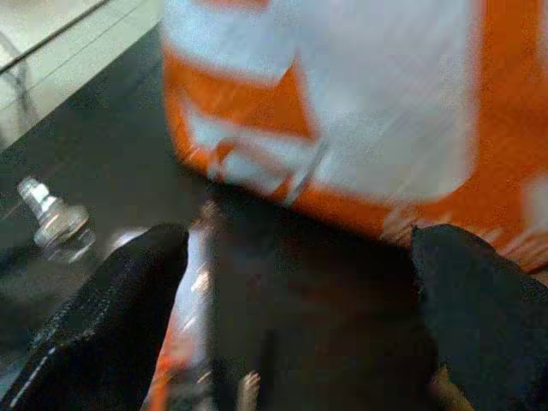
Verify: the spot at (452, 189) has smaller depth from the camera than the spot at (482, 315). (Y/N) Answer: N
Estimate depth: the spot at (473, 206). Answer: ~5.6 inches
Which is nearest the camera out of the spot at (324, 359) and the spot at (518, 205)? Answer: the spot at (518, 205)
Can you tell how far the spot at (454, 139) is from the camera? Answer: ~4.8 inches
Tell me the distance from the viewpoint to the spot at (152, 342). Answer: ~2.9 inches
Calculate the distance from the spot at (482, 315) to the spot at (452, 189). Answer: ~3.2 inches
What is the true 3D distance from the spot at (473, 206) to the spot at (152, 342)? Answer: ~5.2 inches
